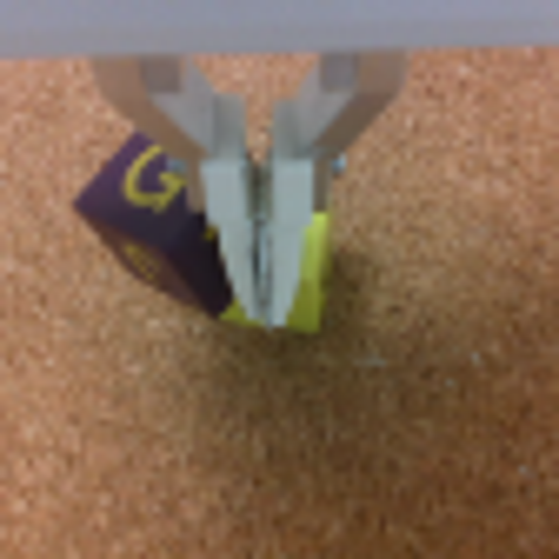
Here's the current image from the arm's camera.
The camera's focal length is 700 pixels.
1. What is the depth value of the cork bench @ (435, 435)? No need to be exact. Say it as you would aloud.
Two hundred five millimetres.
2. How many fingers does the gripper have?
Two fingers.
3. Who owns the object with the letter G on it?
I can't tell from the photo who owns it.
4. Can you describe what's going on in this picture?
A pale grey gripper reaches down from the top of the view, with its fingers close together. Below and partly hidden by it are a dark purple block with a yellow letter G and a yellow-green block. They sit on a speckled brown surface that looks like cork.
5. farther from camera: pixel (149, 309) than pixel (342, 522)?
Yes.
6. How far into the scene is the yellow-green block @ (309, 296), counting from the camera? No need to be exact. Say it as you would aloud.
Two hundred nine millimetres.
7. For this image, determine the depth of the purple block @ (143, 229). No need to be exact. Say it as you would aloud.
One hundred seventy-six millimetres.
